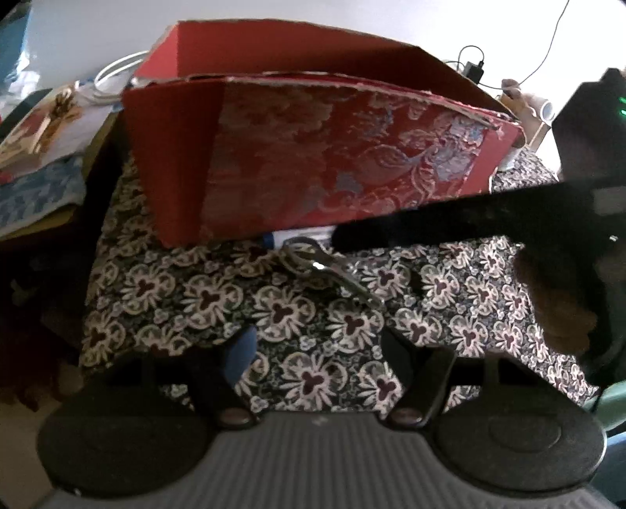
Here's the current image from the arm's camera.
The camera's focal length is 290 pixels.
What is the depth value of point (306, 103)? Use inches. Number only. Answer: 5
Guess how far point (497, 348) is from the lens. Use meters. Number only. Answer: 0.21
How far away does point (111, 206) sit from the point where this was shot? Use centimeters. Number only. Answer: 21
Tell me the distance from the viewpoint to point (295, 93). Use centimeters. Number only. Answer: 12
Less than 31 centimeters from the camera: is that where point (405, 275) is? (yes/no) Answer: yes
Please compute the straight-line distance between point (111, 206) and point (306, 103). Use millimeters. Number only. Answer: 198
